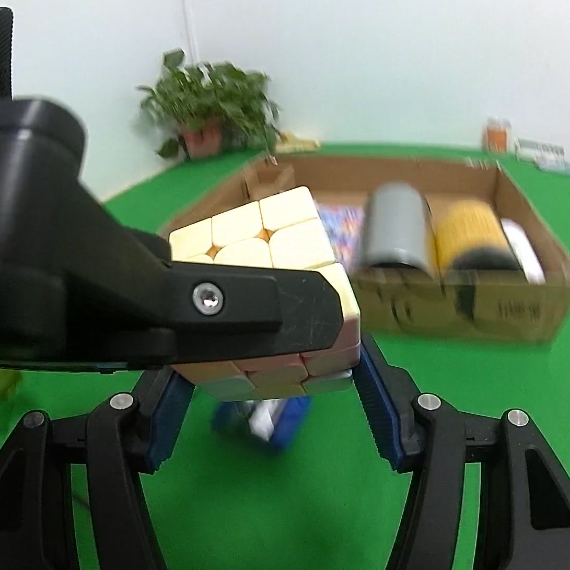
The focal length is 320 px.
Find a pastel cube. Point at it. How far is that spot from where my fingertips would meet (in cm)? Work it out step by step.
Where the fingertips would meet: pixel (274, 344), depth ≈ 12.9 cm
Pastel cube: pixel (290, 208), depth ≈ 9.7 cm
Forward = object depth − fingertip depth = 9.7 − 12.9 = -3.2 cm
Right of the fingertips ≈ 0.5 cm
Down from the fingertips ≈ -5.1 cm
Straight-line distance = √(forward² + right² + down²) = √((-3.2)² + 0.5² + (-5.1)²) = 6.0 cm
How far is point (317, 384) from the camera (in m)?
0.107
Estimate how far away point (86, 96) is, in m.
0.715
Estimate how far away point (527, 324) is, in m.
0.216
